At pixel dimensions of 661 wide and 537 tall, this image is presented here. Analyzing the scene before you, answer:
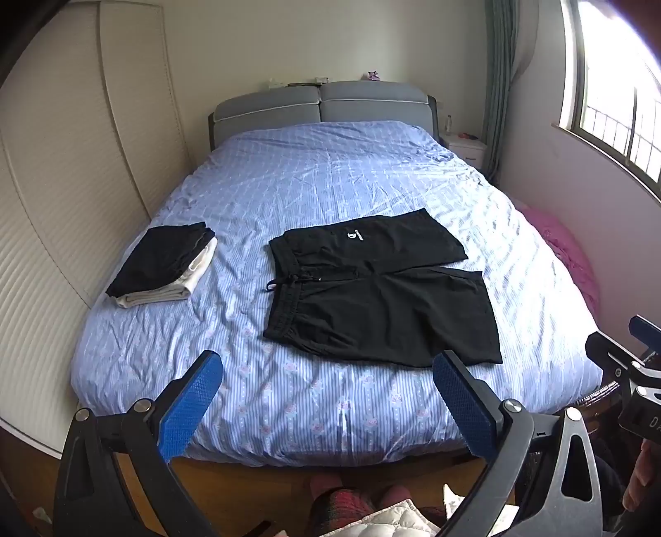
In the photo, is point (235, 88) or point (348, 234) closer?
point (348, 234)

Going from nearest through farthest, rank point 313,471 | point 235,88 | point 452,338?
1. point 452,338
2. point 313,471
3. point 235,88

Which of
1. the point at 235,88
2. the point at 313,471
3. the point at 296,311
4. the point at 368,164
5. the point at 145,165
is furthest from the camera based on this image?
the point at 235,88

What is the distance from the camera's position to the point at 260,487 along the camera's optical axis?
68.3 cm

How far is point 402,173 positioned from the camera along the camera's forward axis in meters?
1.06

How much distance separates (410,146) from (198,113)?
1.97 meters

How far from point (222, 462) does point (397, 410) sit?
0.44m

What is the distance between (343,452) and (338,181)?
37.47 inches

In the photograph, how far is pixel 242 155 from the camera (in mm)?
1400

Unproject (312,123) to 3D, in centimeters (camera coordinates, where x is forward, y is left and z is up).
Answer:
(162.5, 11.9, 116.6)

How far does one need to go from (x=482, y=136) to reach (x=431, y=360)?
2.46 metres

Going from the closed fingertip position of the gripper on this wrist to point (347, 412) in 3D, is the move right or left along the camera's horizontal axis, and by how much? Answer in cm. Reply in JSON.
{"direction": "right", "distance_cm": 3.5}

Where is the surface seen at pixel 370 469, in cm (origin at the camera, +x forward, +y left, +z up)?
(71.3, -15.0, -67.5)

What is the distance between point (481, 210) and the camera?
83.2 cm

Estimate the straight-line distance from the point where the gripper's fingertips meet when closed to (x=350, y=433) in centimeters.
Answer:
38.8

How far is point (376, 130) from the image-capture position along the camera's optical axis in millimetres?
1454

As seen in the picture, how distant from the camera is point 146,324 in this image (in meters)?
0.58

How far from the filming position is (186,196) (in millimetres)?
1111

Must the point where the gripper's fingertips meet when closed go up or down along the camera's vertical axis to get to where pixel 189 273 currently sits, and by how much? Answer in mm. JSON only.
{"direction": "up", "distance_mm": 54}

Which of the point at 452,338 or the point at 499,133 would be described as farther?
the point at 499,133

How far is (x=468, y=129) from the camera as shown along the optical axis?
189.9 cm

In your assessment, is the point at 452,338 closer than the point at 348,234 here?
Yes

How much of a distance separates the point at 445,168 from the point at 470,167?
0.676 feet

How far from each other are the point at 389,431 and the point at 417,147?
1.51 metres

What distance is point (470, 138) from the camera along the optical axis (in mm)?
1891

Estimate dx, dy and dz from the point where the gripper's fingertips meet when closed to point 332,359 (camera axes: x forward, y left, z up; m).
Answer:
(0.363, -0.009, -0.123)

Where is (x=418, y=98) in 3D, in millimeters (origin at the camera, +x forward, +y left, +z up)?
(1574, -726, 1473)
